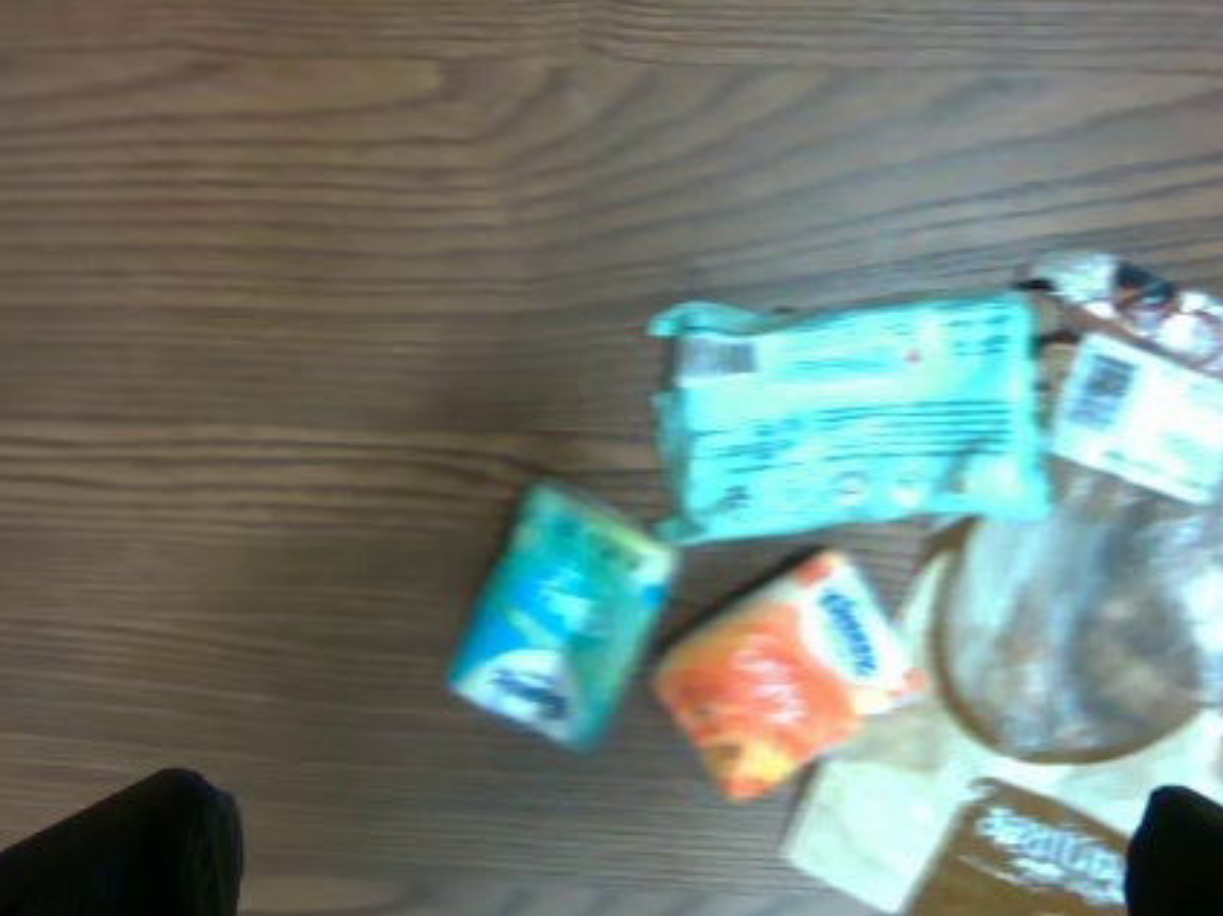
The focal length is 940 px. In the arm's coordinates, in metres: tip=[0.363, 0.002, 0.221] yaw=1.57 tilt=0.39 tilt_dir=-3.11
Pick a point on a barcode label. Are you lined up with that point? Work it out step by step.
Barcode label: pixel (1149, 417)
Going straight down, the gripper lands at: (679, 561)
Offset right in the picture ≈ 0.141 m
Offset up in the picture ≈ 0.046 m
Picture right, in the arm's axes = (cos(yaw), sin(yaw)) = (cos(1.57), sin(1.57)) = (0.001, 1.000)
Picture up, in the arm's axes = (-sin(yaw), cos(yaw)) = (-1.000, 0.001)
Move = offset right * picture right + offset up * picture up = 0.141 * (0.001, 1.000) + 0.046 * (-1.000, 0.001) = (-0.046, 0.141) m
New position = tip + move = (0.363, 0.002) + (-0.046, 0.141) = (0.317, 0.143) m
Length of the move = sqrt((-0.046)^2 + 0.141^2) = 0.148 m
Lined up (within 0.02 m)? 0.148 >= 0.02, so no
